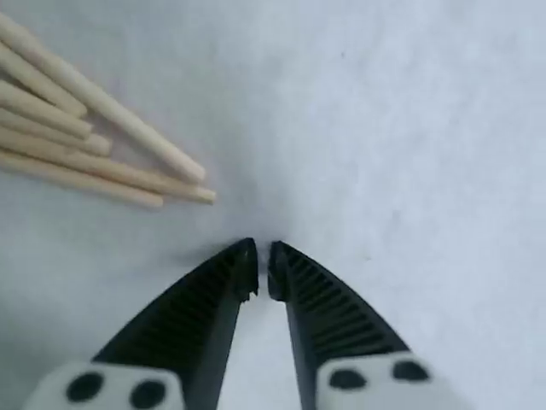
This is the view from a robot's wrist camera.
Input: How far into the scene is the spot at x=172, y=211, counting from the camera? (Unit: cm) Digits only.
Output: 12.7
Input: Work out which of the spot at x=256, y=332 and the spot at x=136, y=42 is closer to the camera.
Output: spot at x=136, y=42
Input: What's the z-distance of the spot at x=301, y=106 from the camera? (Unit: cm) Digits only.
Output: 12.3
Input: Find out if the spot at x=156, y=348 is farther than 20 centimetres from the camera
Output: Nope
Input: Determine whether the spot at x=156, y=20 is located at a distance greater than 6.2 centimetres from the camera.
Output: Yep
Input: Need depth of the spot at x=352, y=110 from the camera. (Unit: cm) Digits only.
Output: 12.6
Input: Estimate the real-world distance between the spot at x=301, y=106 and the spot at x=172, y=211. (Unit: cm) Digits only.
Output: 5.4
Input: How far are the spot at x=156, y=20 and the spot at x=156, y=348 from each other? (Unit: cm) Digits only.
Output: 8.6
